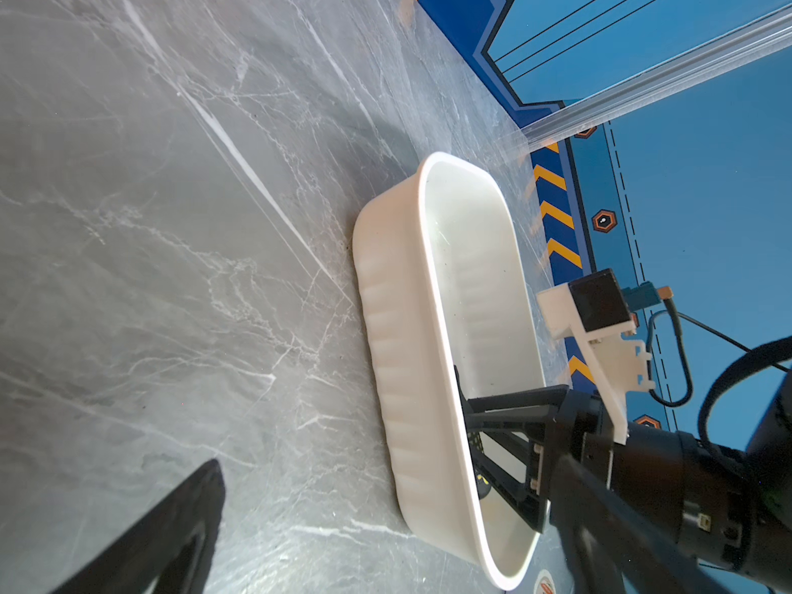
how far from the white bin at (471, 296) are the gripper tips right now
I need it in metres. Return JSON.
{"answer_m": 0.250}
